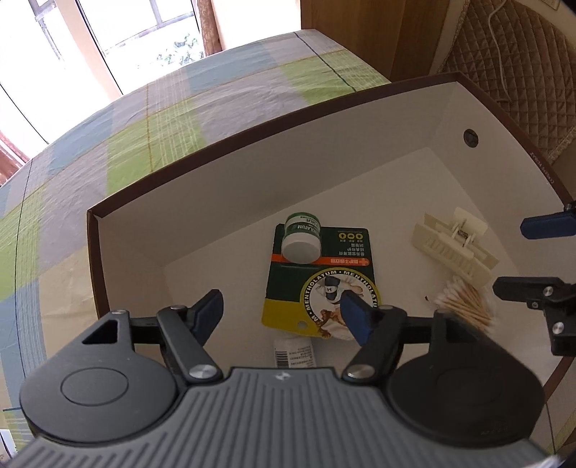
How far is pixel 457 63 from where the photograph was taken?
51.5 centimetres

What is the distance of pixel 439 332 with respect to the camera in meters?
0.076

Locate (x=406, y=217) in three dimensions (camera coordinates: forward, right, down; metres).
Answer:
(0.253, 0.126, -0.012)

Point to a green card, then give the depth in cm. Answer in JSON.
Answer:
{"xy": [320, 273], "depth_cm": 22.1}

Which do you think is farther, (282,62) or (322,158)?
(282,62)

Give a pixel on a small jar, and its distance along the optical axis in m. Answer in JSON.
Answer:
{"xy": [302, 238], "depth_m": 0.211}

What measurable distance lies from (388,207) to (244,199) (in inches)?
5.70

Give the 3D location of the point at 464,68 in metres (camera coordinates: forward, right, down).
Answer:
(0.505, 0.494, -0.439)

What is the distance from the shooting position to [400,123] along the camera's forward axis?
0.724 ft

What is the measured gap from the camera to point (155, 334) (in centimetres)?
8.8

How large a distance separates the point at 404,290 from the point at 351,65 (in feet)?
1.170

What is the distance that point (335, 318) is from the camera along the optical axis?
0.190m

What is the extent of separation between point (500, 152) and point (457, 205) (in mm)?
83

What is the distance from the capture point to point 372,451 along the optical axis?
0.035m

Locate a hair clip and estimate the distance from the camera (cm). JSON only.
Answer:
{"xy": [453, 248], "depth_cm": 18.7}

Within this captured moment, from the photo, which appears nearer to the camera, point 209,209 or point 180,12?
point 209,209

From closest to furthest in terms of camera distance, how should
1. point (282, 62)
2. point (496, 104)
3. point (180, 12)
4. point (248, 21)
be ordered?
1. point (496, 104)
2. point (282, 62)
3. point (248, 21)
4. point (180, 12)

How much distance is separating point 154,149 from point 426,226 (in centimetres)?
33.2

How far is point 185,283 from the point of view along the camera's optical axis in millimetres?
239

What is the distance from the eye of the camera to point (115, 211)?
156mm
